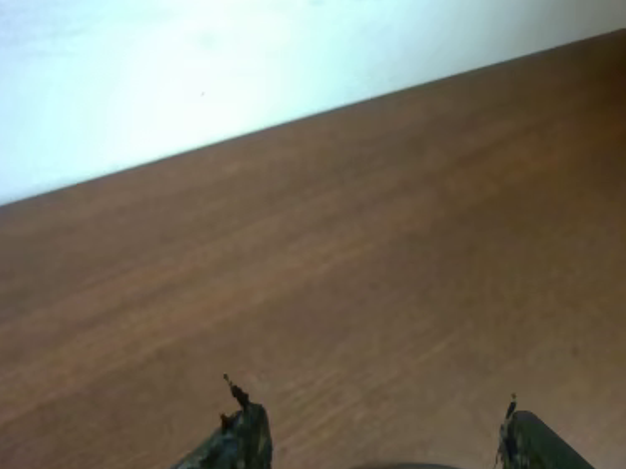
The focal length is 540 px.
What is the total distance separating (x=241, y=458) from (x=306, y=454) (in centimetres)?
27.1

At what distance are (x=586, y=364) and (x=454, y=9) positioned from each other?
338 millimetres

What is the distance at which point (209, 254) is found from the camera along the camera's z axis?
0.402 metres

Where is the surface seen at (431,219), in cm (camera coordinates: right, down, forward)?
(10.1, -1.3, 45.1)

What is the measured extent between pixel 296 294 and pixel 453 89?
1.010 ft

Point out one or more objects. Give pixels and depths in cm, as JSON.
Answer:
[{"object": "wall", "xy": [112, 60], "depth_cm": 36.4}]

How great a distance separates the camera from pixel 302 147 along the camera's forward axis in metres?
0.479

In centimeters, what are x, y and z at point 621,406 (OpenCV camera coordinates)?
(22.9, 12.8, 36.9)

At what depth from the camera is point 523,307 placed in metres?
0.411

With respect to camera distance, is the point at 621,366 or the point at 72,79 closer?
the point at 72,79

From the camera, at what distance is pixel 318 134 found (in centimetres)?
49.2

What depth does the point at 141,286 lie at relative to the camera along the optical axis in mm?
381

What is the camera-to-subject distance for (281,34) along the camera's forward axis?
1.365 ft

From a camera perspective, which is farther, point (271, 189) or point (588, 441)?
point (271, 189)

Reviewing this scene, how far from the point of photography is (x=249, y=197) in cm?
43.9

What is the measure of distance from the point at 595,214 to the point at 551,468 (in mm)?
483

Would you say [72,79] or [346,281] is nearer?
[72,79]

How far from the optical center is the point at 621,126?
578 mm
